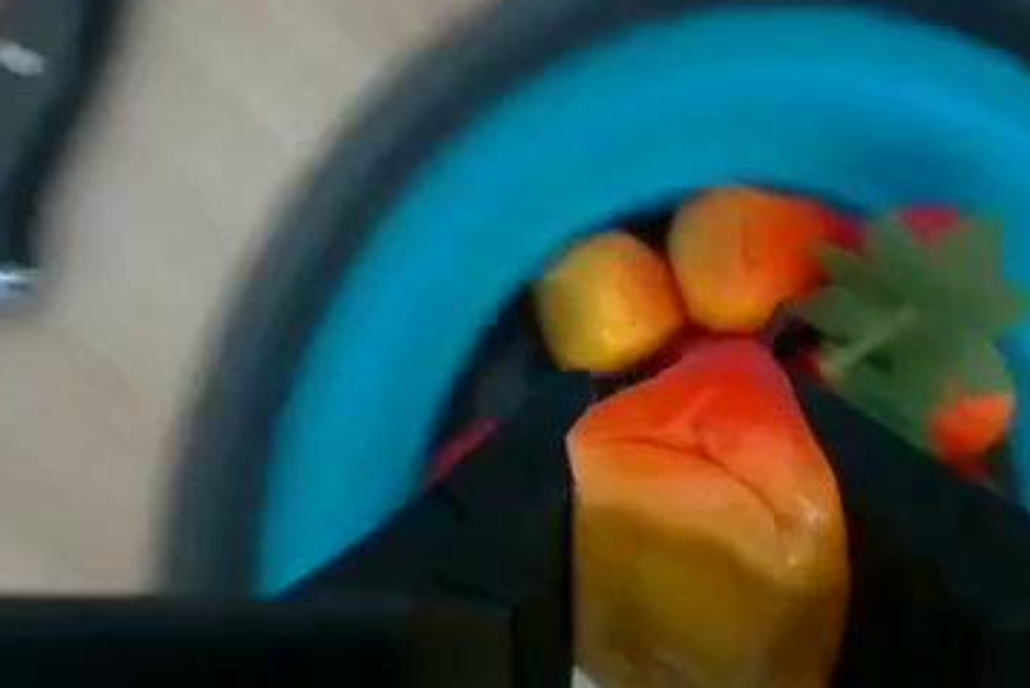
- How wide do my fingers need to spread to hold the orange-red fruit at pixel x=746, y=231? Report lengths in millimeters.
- around 31 millimeters
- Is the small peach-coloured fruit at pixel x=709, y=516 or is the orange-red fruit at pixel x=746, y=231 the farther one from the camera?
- the orange-red fruit
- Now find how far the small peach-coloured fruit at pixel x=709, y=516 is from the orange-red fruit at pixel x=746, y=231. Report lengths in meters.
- around 0.108 meters
